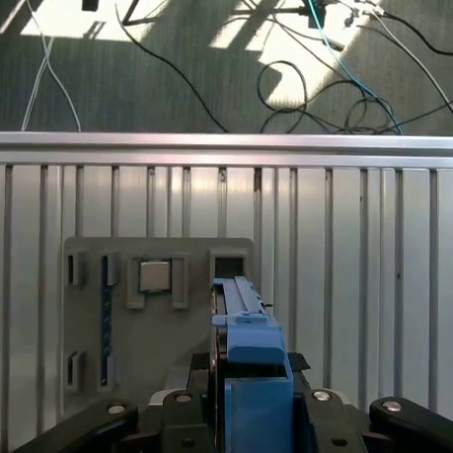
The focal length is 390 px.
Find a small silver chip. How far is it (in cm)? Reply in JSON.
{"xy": [152, 276], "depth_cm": 41.8}
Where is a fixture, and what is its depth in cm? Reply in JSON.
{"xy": [158, 256], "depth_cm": 42.6}
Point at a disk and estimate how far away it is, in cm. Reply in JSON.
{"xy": [246, 359], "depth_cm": 12.6}
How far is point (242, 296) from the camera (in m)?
0.186
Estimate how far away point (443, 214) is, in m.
0.442
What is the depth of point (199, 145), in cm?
44.0
